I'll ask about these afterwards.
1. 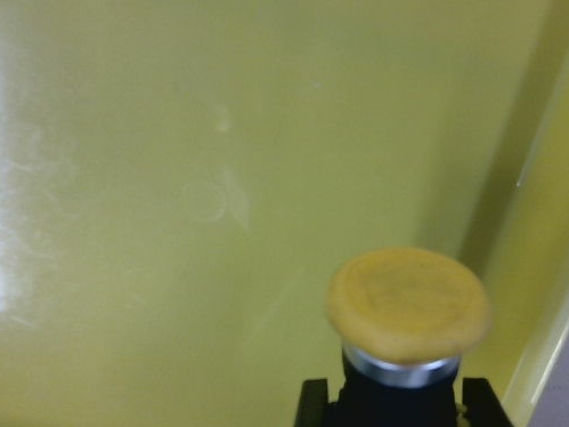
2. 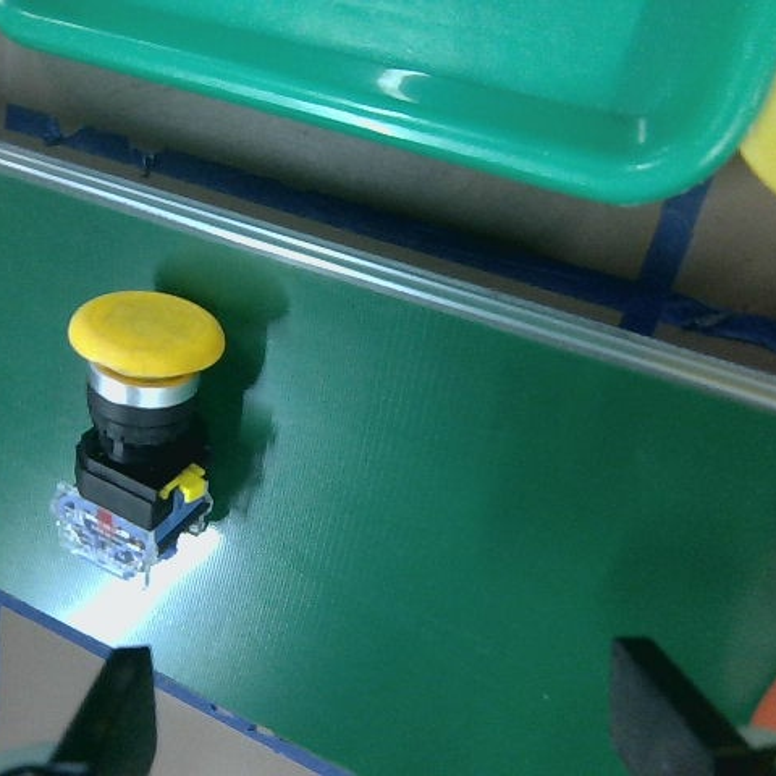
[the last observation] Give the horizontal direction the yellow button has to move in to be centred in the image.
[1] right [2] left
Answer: [1]
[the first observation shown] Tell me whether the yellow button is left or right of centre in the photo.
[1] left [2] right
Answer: [2]
